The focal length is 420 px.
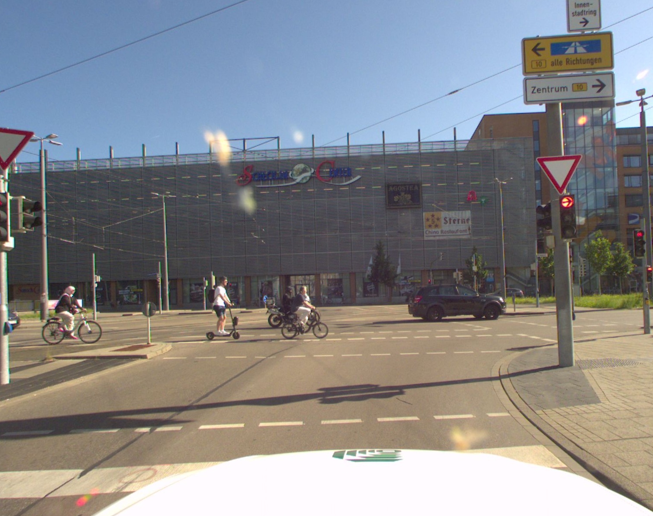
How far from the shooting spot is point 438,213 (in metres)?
61.6

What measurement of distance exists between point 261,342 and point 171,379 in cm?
516

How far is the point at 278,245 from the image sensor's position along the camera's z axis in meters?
64.7

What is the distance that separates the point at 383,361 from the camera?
355 inches

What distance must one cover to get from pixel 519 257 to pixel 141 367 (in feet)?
197

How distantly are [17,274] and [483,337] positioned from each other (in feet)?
256

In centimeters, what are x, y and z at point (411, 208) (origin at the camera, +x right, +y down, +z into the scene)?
(1288, -722, 6221)

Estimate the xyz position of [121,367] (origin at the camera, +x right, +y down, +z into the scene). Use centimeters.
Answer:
(-416, 224, 889)

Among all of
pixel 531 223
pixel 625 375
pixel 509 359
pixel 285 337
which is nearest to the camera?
pixel 625 375

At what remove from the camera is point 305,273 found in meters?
63.7

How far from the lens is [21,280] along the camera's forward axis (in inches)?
2740

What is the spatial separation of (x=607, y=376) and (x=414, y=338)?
21.6 feet

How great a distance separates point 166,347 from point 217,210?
5715cm

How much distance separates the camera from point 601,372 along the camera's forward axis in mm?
6560

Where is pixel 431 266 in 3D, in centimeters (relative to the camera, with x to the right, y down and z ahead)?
(1575, 121, 6111)

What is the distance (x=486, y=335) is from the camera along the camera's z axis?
42.8ft

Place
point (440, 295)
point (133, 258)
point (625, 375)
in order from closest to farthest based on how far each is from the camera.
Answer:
point (625, 375) → point (440, 295) → point (133, 258)

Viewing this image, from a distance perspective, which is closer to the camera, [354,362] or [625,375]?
[625,375]

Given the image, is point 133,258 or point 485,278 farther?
point 133,258

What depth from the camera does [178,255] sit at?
66.5 m

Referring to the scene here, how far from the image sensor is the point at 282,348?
37.5ft

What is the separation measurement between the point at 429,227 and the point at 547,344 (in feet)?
172
